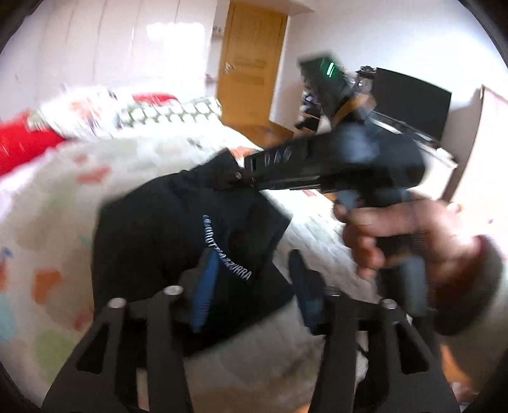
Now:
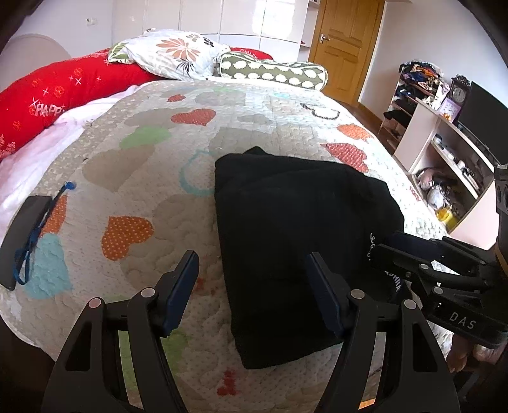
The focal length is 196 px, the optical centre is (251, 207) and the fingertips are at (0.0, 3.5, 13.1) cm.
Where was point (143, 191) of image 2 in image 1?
[56, 248]
